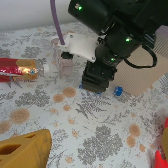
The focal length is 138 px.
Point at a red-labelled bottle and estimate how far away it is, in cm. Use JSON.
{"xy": [16, 69], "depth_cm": 35.6}
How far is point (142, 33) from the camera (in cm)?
21.1
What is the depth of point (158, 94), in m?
0.585
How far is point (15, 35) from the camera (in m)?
0.502
